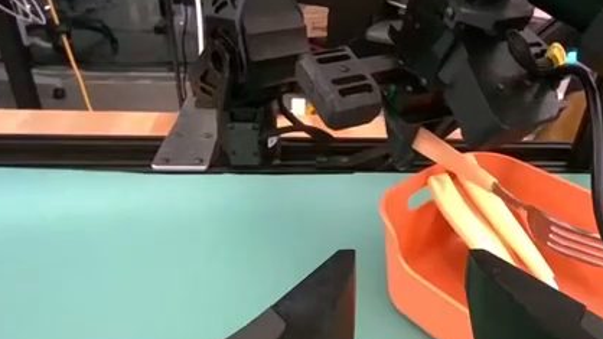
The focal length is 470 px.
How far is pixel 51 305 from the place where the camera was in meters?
0.33

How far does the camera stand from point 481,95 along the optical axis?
239mm

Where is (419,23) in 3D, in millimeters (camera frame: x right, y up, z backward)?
(68, 84, -266)

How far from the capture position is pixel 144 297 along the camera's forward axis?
0.33 meters

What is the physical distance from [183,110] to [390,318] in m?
0.34

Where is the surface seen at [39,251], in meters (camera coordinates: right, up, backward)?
(-0.191, -0.061, -0.370)

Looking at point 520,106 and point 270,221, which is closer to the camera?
point 520,106

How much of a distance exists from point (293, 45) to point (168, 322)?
234 millimetres

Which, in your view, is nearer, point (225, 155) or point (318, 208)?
point (318, 208)

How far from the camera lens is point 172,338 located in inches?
11.79

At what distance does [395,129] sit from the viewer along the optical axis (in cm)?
33.5

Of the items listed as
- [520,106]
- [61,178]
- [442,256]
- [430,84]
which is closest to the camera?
[520,106]

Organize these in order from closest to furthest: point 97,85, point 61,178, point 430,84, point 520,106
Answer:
1. point 520,106
2. point 430,84
3. point 61,178
4. point 97,85

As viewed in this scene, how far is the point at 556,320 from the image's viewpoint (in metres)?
0.07

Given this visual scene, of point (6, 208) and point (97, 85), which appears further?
point (97, 85)

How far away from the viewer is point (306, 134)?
506mm

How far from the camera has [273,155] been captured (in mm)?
470

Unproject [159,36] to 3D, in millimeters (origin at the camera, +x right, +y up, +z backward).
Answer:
(-920, 873, -3262)

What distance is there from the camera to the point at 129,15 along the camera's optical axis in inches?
129.78

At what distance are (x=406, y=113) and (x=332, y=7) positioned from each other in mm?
559

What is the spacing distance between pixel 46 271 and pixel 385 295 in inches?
9.45

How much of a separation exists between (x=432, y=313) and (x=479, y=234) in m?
0.07

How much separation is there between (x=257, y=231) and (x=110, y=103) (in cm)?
254.1
